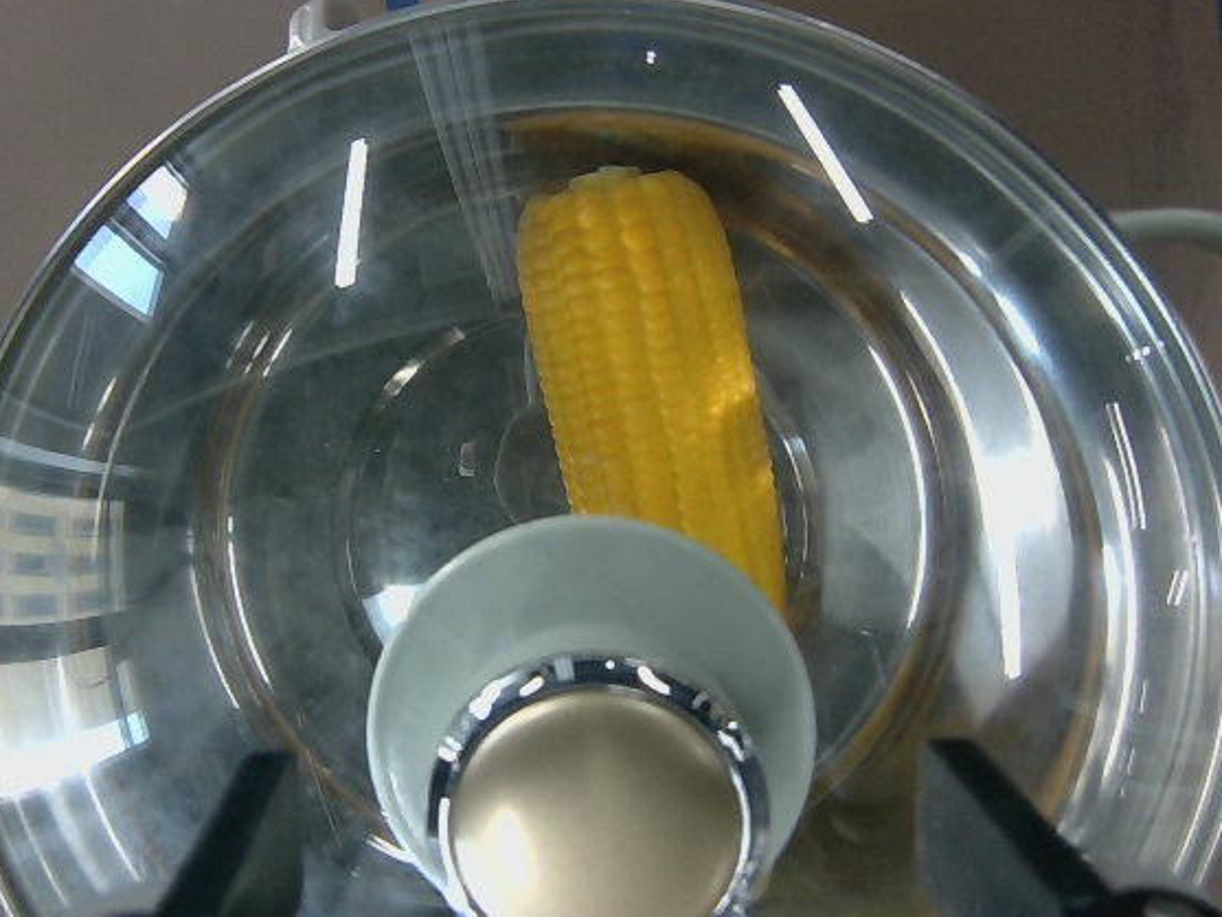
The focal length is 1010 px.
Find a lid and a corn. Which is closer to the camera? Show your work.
Lid: at (259, 402), depth ≈ 26.6 cm
Corn: at (630, 290), depth ≈ 22.0 cm
Comparison: 22.0 < 26.6
Answer: corn
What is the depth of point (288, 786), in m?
0.132
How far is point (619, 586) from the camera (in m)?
0.150
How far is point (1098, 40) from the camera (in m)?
0.298
